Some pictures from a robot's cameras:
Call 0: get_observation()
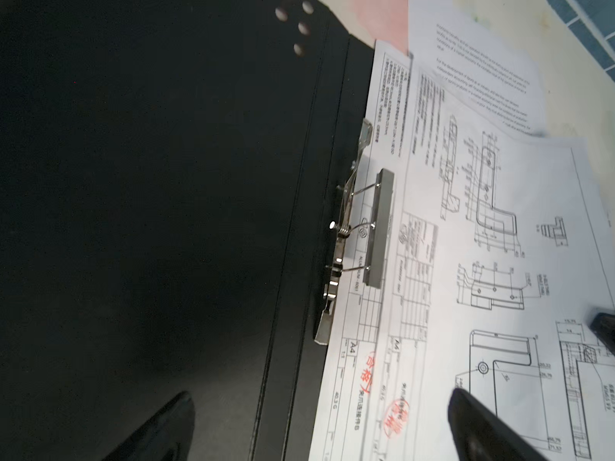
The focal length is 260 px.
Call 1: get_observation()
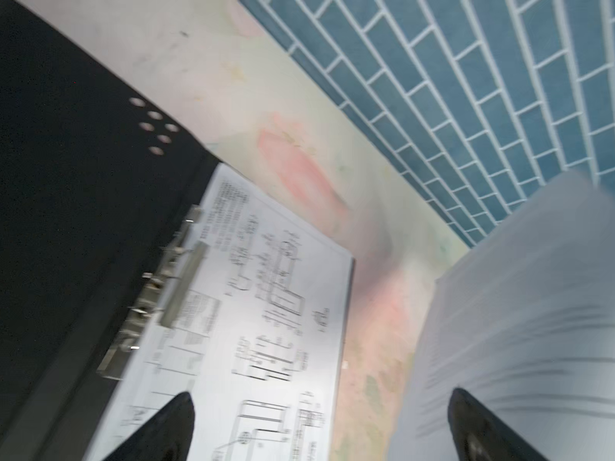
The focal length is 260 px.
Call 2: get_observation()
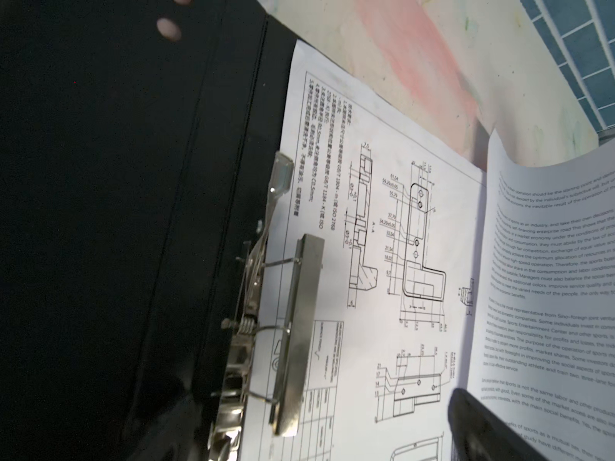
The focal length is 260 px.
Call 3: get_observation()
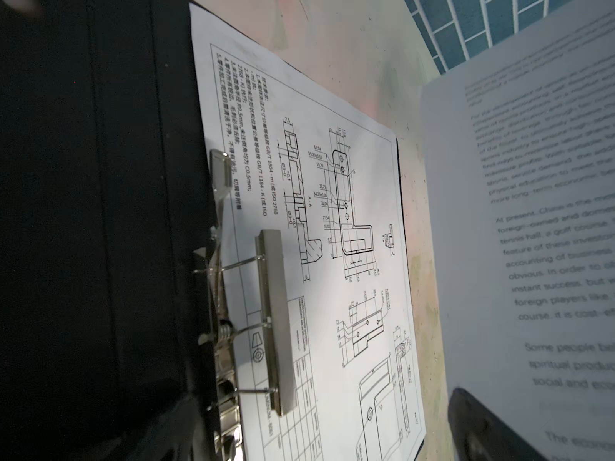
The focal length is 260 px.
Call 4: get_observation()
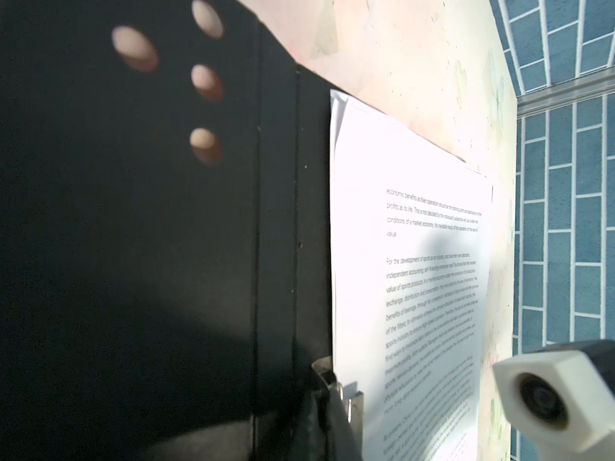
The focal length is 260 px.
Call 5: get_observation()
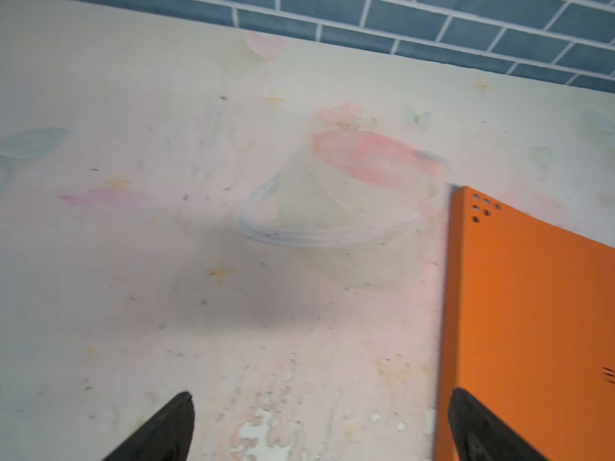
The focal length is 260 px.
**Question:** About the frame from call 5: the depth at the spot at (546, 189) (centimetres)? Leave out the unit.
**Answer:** 35.1

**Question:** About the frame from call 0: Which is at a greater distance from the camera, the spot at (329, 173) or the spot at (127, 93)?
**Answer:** spot at (329, 173)

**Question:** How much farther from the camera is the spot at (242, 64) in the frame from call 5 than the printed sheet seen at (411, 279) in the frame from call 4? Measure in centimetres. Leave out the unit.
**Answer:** 20.0

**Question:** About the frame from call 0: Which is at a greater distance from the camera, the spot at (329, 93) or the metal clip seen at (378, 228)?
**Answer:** spot at (329, 93)

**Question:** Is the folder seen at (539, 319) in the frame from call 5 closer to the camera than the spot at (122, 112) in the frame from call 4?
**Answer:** no

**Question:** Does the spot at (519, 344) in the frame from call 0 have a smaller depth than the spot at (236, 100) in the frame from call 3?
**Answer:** no

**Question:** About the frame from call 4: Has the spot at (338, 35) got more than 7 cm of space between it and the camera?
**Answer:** yes

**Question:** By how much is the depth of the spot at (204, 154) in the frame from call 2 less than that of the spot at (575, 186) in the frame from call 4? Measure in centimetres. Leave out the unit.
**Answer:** 39.7

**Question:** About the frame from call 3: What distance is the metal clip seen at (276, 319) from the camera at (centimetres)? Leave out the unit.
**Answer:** 11.9

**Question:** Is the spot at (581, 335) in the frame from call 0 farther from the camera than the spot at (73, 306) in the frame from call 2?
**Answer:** yes

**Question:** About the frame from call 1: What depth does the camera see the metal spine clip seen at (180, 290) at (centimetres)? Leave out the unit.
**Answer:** 22.1

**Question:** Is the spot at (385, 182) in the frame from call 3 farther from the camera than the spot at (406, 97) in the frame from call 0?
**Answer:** yes

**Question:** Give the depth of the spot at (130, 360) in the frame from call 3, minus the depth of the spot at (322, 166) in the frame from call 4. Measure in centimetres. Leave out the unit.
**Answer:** -2.4

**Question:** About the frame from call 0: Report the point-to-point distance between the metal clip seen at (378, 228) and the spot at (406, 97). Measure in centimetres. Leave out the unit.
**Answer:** 12.0

